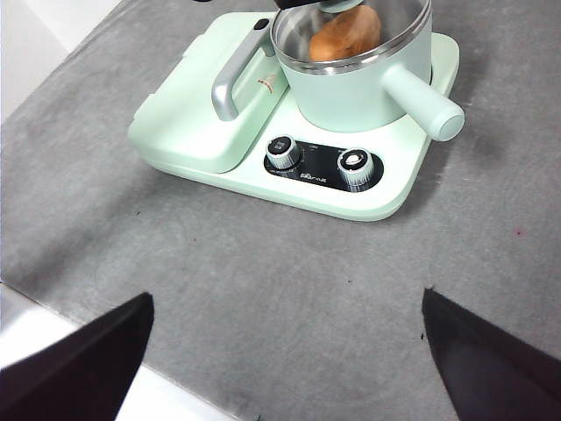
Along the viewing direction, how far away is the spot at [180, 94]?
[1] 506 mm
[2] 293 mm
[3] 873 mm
[1]

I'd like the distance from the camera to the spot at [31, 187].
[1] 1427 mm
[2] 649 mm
[2]

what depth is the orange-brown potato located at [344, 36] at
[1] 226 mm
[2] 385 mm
[2]

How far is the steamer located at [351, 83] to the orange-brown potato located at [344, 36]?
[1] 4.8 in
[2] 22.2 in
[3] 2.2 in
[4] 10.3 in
[3]

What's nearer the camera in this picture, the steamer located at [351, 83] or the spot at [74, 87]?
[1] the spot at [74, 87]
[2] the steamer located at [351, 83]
[2]

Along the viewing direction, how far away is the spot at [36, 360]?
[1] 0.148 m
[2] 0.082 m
[2]

